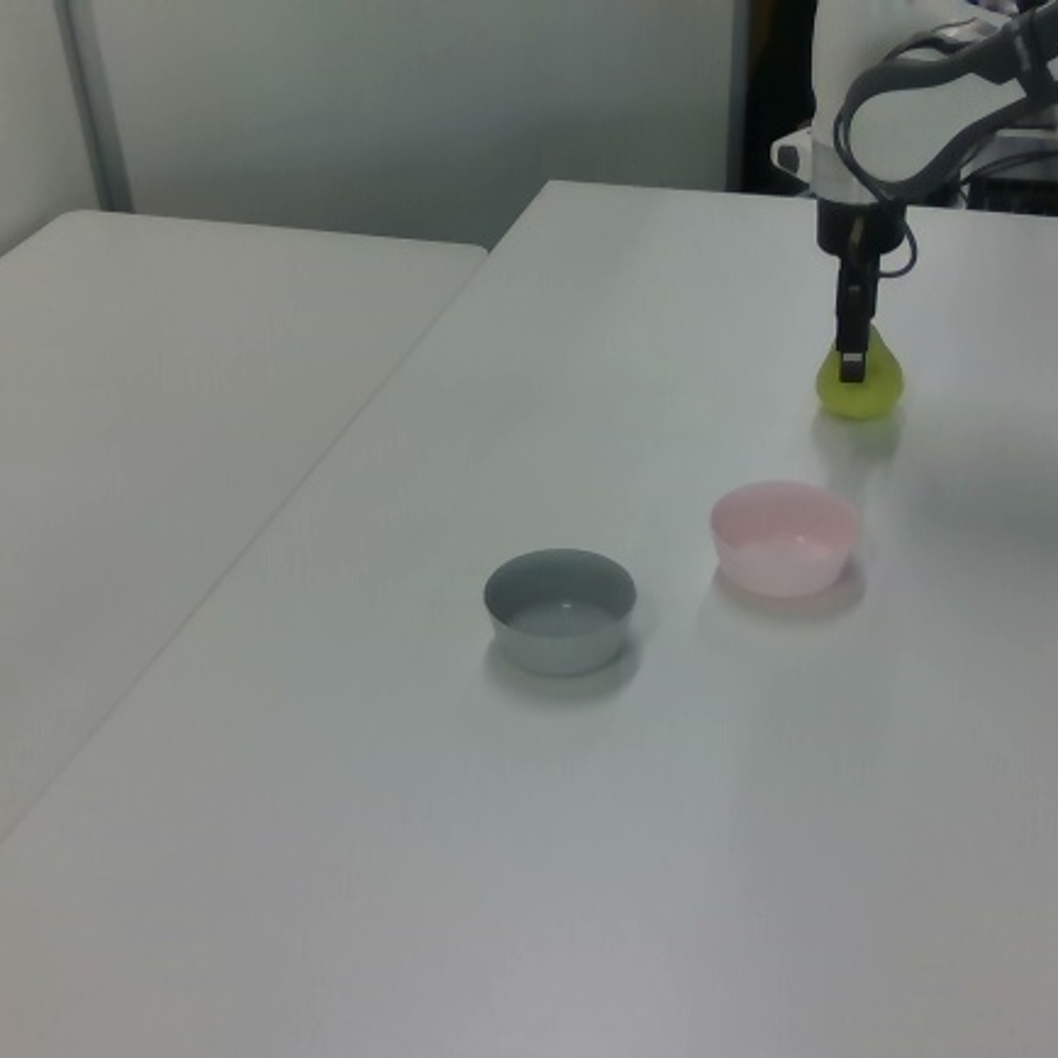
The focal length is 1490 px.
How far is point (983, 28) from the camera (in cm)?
112.3
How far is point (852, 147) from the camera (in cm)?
111.7
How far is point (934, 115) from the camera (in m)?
1.064
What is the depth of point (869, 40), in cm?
115.7
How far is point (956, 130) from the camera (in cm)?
106.3
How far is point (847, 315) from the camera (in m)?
1.280
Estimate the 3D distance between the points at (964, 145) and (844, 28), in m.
0.160
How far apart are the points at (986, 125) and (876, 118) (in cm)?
7.8
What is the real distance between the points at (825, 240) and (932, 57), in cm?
22.4
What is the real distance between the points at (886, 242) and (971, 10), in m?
0.200
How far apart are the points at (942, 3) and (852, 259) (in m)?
0.221
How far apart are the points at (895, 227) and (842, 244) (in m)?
0.046
